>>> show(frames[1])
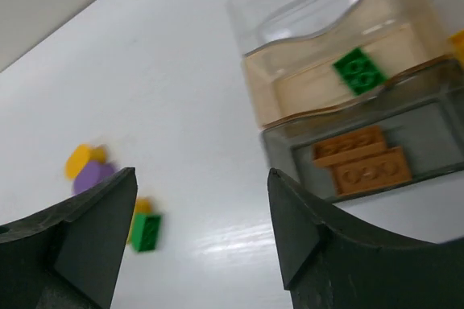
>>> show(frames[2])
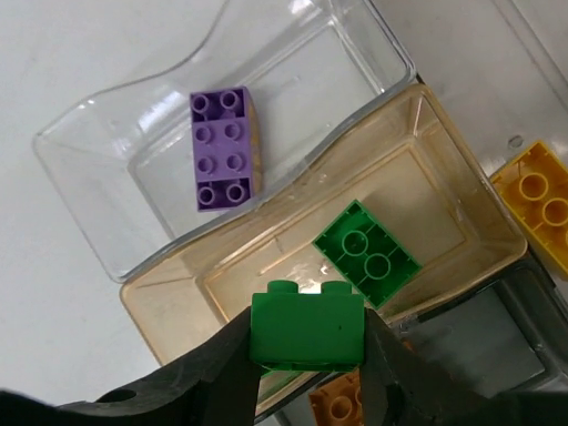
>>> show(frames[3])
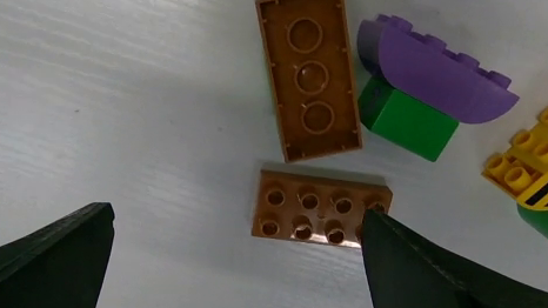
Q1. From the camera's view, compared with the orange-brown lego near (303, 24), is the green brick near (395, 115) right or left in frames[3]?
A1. Right

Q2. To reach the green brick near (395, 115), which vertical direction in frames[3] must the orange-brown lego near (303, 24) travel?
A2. Down

